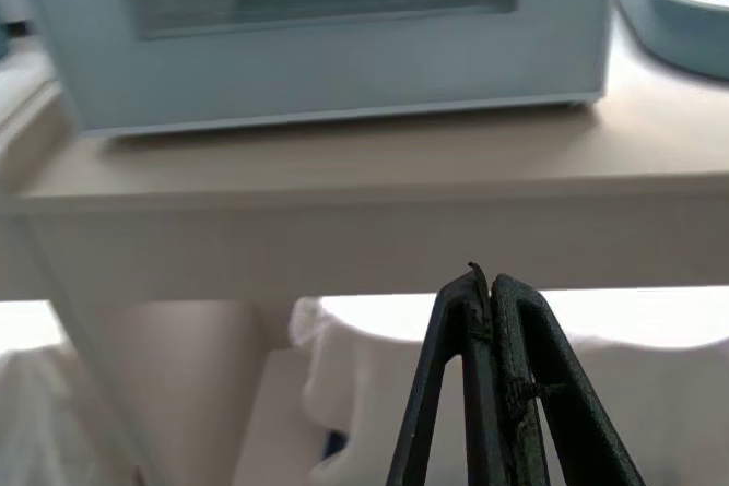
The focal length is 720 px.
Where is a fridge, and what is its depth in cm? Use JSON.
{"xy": [341, 72], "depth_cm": 49.4}
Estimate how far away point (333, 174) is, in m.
0.488
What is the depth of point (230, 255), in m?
0.521
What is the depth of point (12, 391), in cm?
79.4
